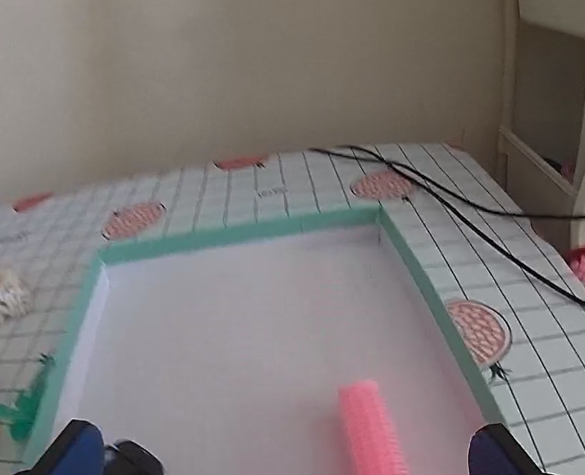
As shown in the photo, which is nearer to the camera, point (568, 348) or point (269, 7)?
point (568, 348)

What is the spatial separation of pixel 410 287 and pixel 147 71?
43.7cm

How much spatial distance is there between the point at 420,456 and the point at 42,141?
0.618 meters

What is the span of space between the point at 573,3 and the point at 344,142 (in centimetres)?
34.9

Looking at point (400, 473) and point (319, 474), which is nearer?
point (400, 473)

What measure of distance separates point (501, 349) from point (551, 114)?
0.449 meters

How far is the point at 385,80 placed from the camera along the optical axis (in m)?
0.544

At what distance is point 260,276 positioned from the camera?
0.326m

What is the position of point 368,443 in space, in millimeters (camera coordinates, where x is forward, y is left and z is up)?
(176, -34, -89)

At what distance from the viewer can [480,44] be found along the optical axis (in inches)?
20.21

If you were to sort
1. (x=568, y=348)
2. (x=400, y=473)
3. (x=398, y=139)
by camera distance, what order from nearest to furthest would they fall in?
1. (x=400, y=473)
2. (x=568, y=348)
3. (x=398, y=139)

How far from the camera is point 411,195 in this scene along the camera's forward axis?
42.1 centimetres

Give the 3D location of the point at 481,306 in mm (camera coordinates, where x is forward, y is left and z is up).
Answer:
(280, -130, -44)

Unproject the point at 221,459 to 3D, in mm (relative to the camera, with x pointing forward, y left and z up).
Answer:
(199, 35, -110)

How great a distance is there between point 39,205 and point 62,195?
0.033m

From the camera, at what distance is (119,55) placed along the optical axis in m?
0.512

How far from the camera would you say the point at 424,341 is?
25.5 cm

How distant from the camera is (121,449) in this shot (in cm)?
17.8

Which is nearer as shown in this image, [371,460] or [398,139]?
[371,460]

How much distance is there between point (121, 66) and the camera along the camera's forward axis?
20.48 inches

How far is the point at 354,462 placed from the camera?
175mm

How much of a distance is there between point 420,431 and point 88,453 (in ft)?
0.555

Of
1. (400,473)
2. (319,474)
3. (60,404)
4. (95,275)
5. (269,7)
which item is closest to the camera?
(400,473)
